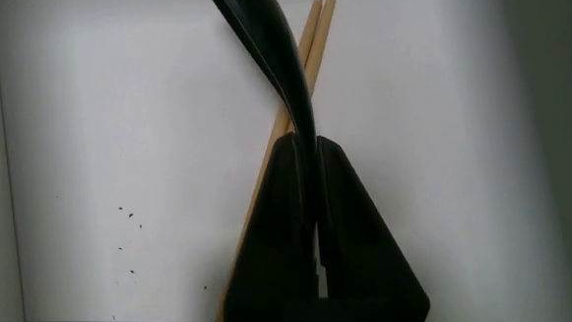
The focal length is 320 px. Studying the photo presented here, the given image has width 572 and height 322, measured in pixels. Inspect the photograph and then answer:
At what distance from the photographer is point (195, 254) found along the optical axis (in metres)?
0.14

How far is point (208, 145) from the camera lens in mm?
148

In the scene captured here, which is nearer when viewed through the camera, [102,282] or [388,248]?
[388,248]

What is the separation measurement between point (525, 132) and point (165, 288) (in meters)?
0.19

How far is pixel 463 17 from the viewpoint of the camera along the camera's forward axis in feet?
0.54

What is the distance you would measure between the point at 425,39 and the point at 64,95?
0.578 ft

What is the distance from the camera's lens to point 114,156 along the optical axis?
0.14 metres

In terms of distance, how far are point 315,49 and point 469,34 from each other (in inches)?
3.20

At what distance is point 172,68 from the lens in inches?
5.88

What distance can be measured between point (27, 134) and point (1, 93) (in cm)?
2.2

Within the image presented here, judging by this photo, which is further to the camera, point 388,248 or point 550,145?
point 550,145

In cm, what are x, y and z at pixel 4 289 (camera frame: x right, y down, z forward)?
(-11.1, 5.1, 12.6)

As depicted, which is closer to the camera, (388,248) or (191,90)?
(388,248)

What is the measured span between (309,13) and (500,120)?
4.32 inches

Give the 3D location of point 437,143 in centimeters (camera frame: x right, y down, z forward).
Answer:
(7.4, -0.9, 15.8)

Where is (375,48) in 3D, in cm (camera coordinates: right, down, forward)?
(4.5, -5.6, 15.9)

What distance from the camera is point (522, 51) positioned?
166 mm

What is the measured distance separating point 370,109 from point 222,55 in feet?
0.25

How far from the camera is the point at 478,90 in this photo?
0.531 ft

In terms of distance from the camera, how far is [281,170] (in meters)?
0.10

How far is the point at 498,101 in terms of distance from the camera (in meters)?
0.16
